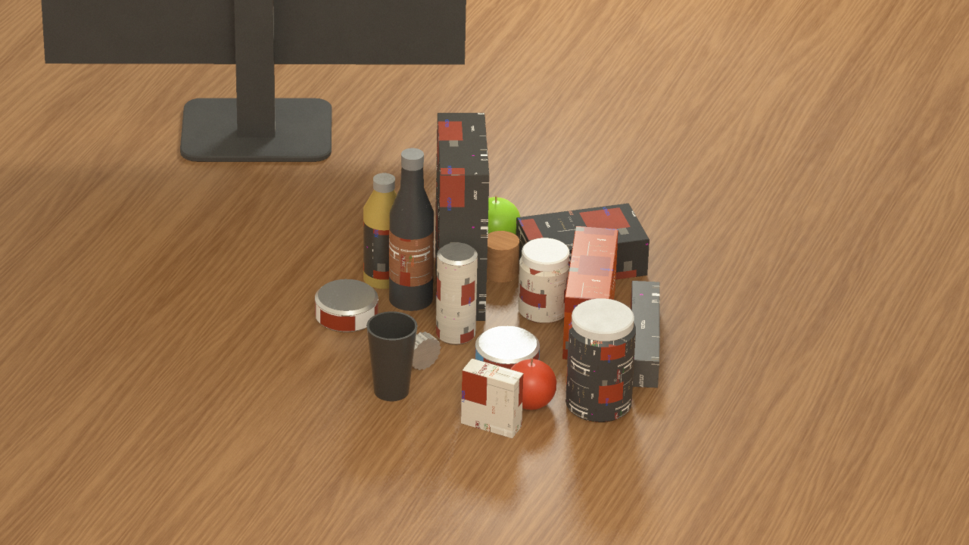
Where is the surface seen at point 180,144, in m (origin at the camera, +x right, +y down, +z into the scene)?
(-0.443, -0.186, 4.715)

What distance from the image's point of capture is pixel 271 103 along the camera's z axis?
185.17 inches

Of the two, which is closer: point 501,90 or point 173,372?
point 173,372

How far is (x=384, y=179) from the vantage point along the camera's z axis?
14.307 feet

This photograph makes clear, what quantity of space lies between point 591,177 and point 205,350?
694mm

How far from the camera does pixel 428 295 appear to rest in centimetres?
438.5

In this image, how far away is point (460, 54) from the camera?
4699mm

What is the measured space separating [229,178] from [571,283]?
25.12 inches

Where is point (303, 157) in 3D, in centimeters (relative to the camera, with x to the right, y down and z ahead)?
(-26.2, -16.6, 469.3)

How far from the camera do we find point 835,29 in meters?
5.06

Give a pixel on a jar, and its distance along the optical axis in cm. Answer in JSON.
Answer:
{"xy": [600, 360], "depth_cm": 411.9}

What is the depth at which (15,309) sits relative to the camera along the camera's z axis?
4366 mm

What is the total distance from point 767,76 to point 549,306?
2.512ft

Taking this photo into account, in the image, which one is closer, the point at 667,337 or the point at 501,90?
the point at 667,337

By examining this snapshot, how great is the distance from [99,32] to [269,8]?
0.25m

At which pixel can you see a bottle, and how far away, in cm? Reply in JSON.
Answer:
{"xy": [378, 231], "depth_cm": 437.7}

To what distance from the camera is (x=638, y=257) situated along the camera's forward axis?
14.591ft

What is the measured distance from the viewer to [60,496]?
4.03 m
